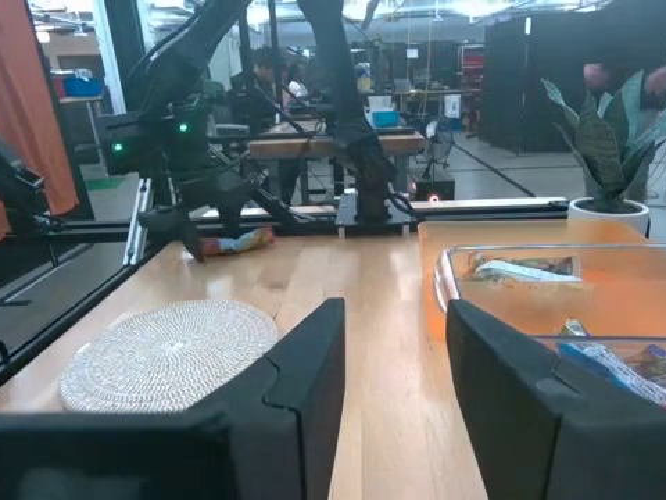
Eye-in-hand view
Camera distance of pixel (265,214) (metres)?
The camera is 0.782 metres from pixel (265,214).

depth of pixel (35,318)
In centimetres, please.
Looks like 53.1 centimetres.

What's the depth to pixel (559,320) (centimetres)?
Pixel (559,320) sits about 39.6 centimetres away.

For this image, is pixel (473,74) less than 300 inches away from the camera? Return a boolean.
true

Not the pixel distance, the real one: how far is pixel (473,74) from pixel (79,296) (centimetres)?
Best guess: 432.7 centimetres.

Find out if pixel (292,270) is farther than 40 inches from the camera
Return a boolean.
false

